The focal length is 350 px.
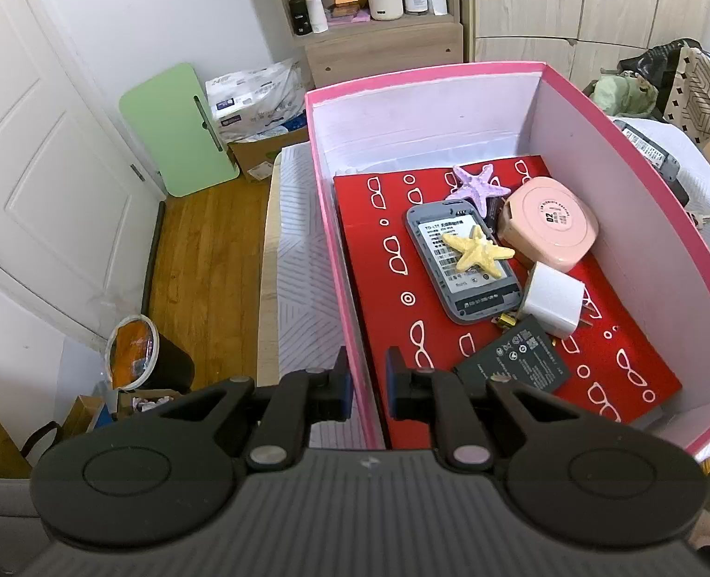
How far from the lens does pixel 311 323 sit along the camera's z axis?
0.840 feet

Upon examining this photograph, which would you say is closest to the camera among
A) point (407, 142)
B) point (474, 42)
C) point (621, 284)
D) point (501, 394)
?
point (501, 394)

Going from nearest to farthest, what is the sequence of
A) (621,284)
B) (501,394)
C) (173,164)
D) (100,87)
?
(501,394), (621,284), (100,87), (173,164)

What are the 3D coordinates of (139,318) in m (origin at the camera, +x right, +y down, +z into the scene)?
(-0.605, 0.091, 0.840)

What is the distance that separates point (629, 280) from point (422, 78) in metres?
0.22

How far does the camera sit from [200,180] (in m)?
1.39

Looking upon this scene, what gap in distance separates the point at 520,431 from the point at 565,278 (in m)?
0.19

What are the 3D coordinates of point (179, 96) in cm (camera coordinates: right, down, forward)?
(-67.7, -72.1, 105.5)

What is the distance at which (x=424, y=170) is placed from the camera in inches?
11.27

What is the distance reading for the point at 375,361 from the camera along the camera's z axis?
201 mm

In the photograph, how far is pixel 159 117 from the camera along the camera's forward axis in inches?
43.44

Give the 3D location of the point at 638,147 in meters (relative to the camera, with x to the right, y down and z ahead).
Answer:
(0.308, -0.149, 0.260)

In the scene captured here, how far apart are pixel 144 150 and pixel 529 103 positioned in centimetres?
151.5

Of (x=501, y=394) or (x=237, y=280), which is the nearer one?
(x=501, y=394)

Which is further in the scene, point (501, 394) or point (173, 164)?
point (173, 164)

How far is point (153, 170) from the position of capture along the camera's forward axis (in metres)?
1.32

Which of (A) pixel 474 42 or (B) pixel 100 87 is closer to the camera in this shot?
(A) pixel 474 42

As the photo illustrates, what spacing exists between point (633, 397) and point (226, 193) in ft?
4.95

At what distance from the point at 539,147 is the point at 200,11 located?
121.5cm

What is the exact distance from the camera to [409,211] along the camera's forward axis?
0.26 meters

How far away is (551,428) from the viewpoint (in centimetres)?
6.0

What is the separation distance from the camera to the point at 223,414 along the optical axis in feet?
0.23
